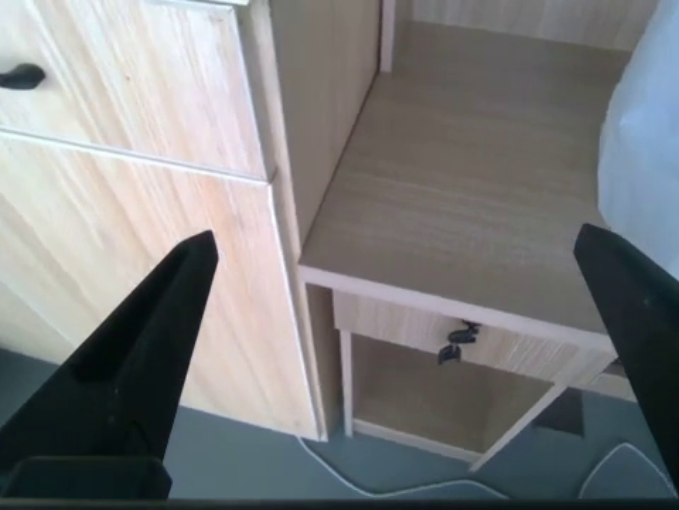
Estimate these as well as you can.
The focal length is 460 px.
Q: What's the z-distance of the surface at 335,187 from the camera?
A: Close to 50.4 centimetres.
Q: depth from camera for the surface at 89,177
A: Maybe 41.7 centimetres.
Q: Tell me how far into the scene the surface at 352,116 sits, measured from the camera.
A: Roughly 54.2 centimetres from the viewpoint.
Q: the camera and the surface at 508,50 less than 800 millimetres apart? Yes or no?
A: yes
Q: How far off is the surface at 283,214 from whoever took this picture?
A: About 40.4 centimetres.
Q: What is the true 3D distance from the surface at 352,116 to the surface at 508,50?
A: My estimate is 27.8 centimetres.
